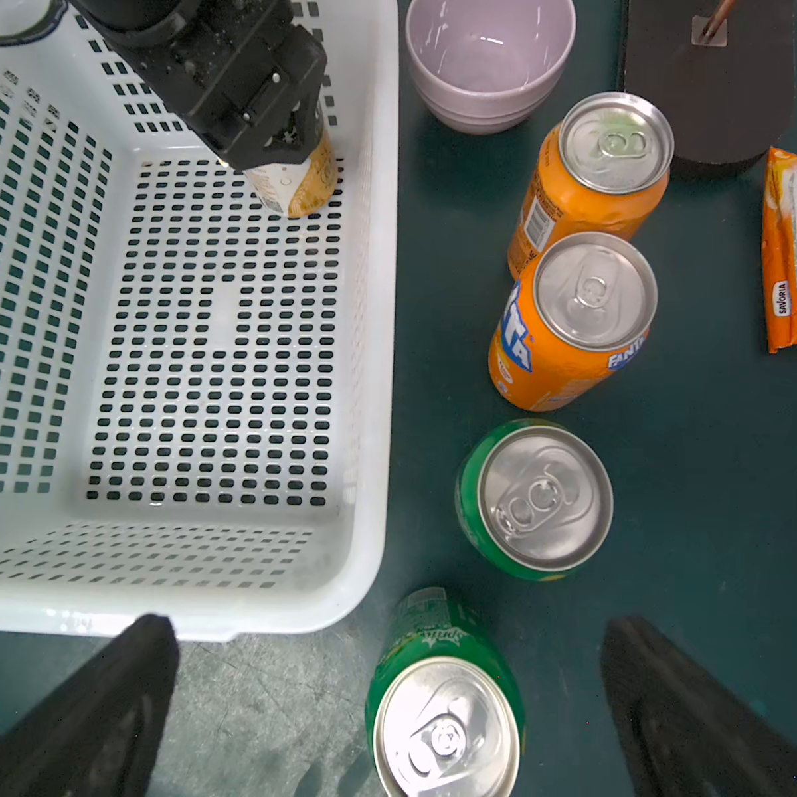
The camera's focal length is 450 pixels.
1. In image terms, is the cream-and-green can at [302, 190] left of the end effector?
Yes.
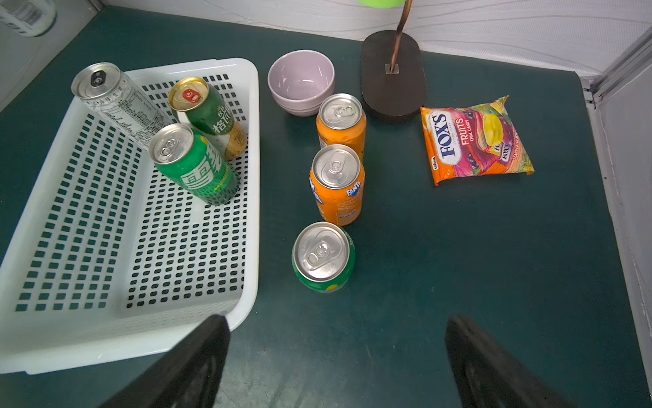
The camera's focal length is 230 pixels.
2. In image terms, is the bag at [475, 137] left of the end effector?
No.
